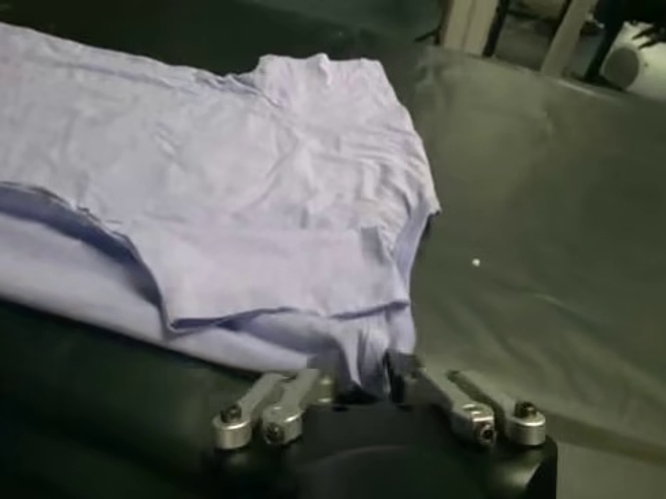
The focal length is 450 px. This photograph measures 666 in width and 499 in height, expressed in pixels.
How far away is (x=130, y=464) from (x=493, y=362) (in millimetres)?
222

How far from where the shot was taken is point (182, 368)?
270 millimetres

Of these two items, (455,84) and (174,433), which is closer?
(174,433)

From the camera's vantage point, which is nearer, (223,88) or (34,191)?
(34,191)

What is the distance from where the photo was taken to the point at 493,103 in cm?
52.4

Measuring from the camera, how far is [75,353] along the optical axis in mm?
267

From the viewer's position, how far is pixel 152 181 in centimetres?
36.8

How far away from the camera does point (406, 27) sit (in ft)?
9.093

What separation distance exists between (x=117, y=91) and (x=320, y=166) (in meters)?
0.230

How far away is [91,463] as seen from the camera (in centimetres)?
22.8

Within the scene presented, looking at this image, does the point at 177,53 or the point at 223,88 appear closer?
the point at 223,88

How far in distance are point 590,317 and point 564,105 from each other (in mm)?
330

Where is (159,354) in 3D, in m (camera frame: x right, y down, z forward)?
(-0.106, 0.065, 0.274)

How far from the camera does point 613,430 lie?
26.6 centimetres

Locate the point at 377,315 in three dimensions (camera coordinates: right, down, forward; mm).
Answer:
(29, 42, 286)

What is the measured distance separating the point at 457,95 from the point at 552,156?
5.35 inches

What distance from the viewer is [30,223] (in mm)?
319

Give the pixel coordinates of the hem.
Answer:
(373, 355)
